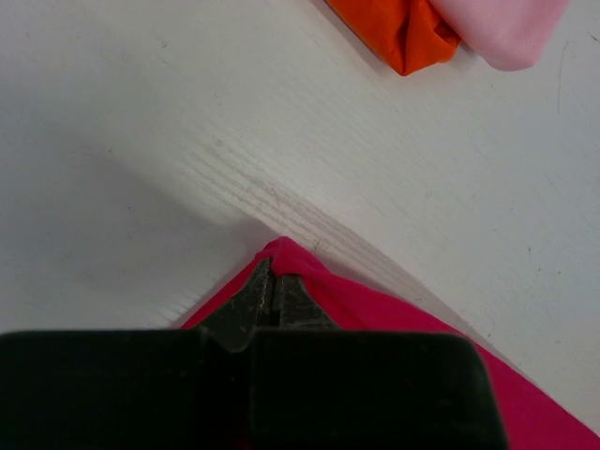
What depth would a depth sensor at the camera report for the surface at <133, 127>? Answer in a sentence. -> In camera coordinates, the surface at <133, 127> has a depth of 0.143 meters.
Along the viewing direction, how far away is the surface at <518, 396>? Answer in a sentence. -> The surface at <518, 396> is at a depth of 0.261 meters.
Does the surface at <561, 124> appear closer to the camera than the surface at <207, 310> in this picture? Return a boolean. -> false
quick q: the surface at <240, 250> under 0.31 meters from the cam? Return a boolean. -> true
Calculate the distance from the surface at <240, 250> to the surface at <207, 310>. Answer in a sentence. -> The direct distance between the surface at <240, 250> and the surface at <207, 310> works out to 0.030 meters.
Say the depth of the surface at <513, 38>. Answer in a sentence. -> From the lens, the surface at <513, 38> is about 0.154 meters away.
